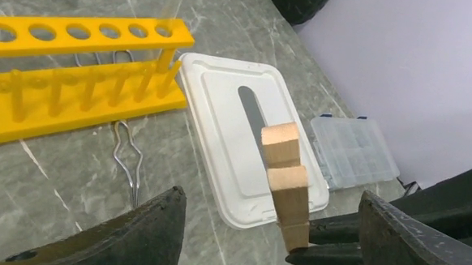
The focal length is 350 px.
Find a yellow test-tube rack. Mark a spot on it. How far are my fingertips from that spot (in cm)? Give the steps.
Where the fingertips would meet: pixel (271, 195), depth ≈ 14.9 cm
Yellow test-tube rack: pixel (18, 104), depth ≈ 33.2 cm
Ahead = object depth − fingertip depth = 33.2 − 14.9 = 18.3 cm
Right of the fingertips ≈ -25.1 cm
Down from the fingertips ≈ -6.4 cm
Distance = √(ahead² + right² + down²) = √(18.3² + (-25.1)² + (-6.4)²) = 31.7 cm
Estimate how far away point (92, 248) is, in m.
0.083
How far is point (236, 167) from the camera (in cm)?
50.9
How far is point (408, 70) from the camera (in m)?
0.758
